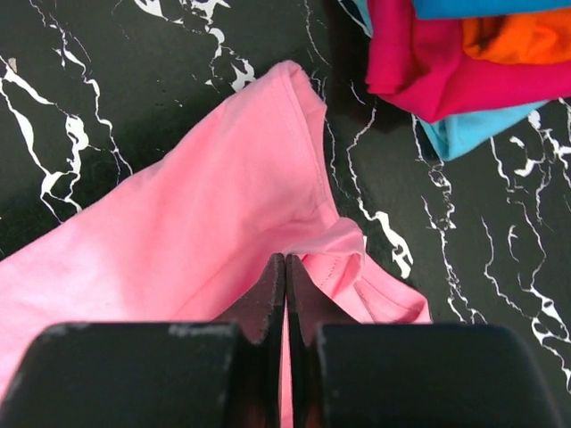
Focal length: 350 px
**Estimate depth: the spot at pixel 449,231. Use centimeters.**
25 cm

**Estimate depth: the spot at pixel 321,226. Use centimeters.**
22 cm

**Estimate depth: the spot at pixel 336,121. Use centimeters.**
23 cm

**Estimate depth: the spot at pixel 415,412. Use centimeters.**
3 cm

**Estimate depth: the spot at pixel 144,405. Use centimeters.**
3 cm

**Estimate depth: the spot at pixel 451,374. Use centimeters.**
3 cm

